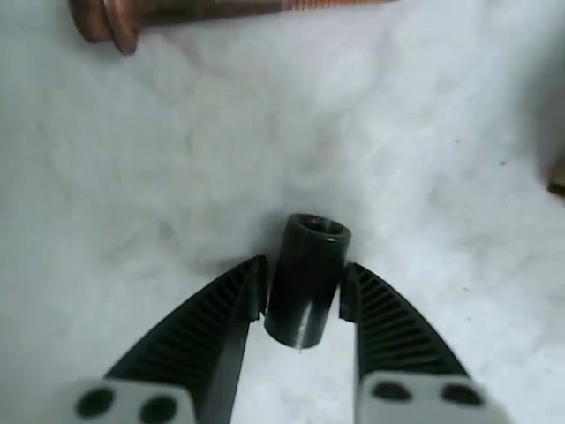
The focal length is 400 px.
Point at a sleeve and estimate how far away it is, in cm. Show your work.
Location: (306, 274)
Edges: (289, 346), (324, 217)
Apparent span = √((324 - 289)² + (346 - 217)²) = 134 px
Actual span ≈ 4.1 cm
Distance = focal length · actual span / apparent span = 400 · 4.1 / 134 = 12.2 cm
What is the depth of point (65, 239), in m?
0.13
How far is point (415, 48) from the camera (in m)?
0.11
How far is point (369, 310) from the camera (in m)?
0.10
